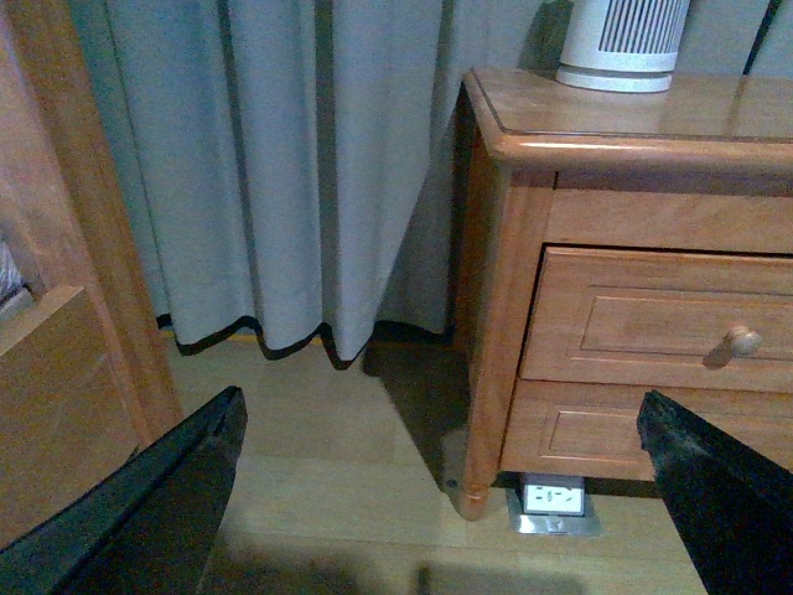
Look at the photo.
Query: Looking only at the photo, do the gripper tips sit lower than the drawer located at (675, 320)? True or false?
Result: True.
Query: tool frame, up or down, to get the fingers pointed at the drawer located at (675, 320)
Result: Down.
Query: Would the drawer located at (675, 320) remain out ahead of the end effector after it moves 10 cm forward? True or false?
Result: True.
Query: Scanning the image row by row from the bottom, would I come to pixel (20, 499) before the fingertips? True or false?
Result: True.
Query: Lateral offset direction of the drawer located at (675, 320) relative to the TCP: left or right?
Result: Right.
